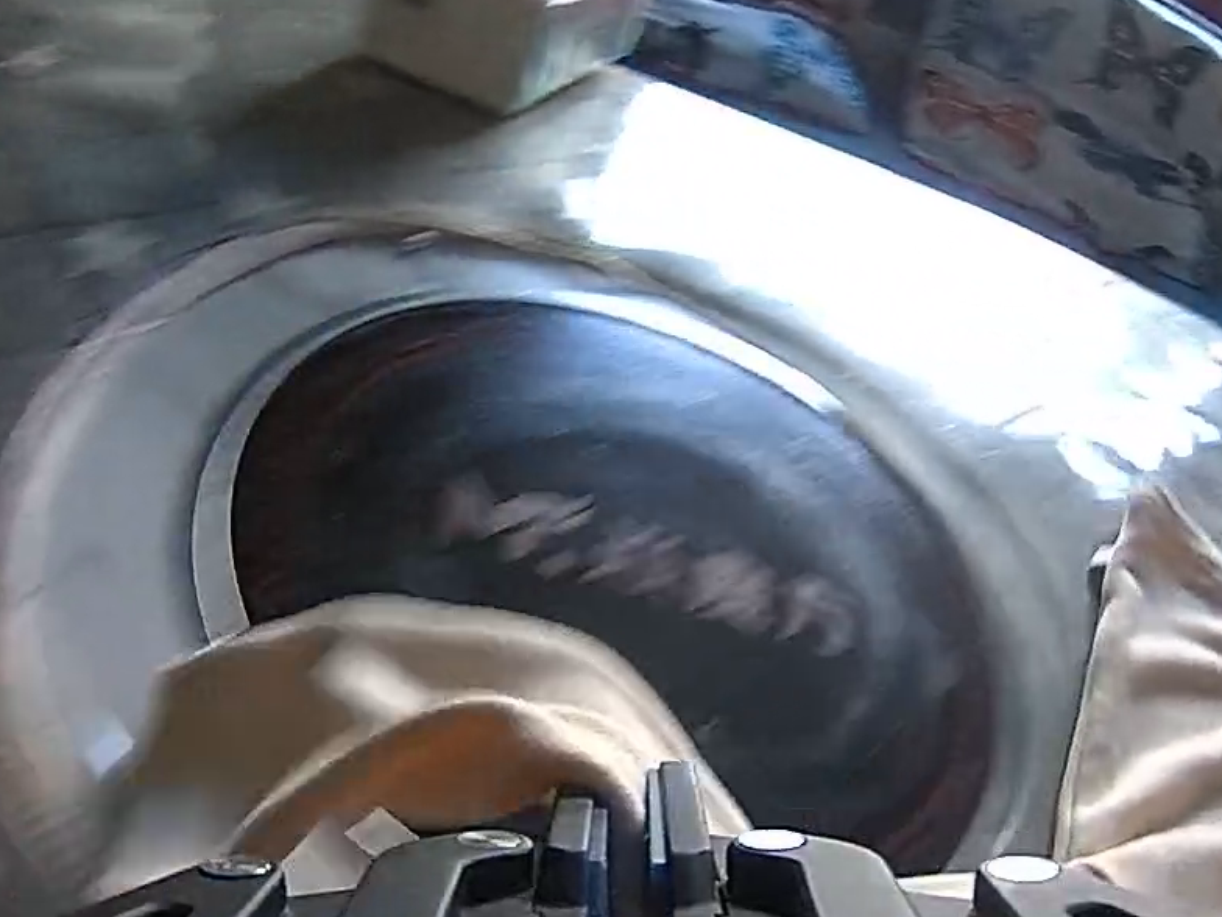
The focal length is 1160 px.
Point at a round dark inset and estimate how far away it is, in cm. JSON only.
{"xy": [557, 506], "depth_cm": 30.8}
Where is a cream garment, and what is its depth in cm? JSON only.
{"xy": [401, 708], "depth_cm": 18.5}
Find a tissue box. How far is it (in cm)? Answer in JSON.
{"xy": [510, 14], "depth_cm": 44.2}
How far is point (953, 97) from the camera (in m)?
1.71
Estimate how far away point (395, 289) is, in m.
0.35
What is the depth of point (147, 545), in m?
0.25
